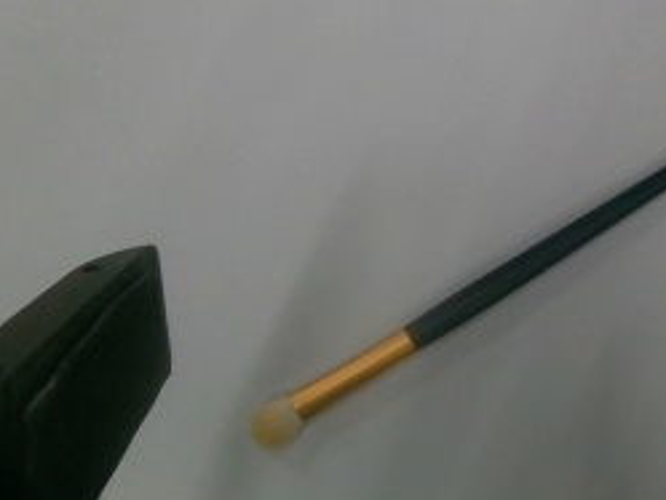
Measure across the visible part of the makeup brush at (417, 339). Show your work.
True span: about 13.1 cm
Opposite edges: (254, 437), (660, 194)
Span in pixels = sqrt((660 - 254)^2 + (437 - 194)^2) = 473 px
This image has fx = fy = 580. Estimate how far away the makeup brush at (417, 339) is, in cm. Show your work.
Distance = focal length * true span / span in pixels = 580 * 13.1 / 473 = 16.1 cm
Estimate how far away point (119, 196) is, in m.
0.167
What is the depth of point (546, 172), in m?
0.165
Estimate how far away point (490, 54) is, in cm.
17.0
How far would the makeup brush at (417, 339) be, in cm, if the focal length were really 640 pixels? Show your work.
Distance = focal length * true span / span in pixels = 640 * 13.1 / 473 = 17.7 cm
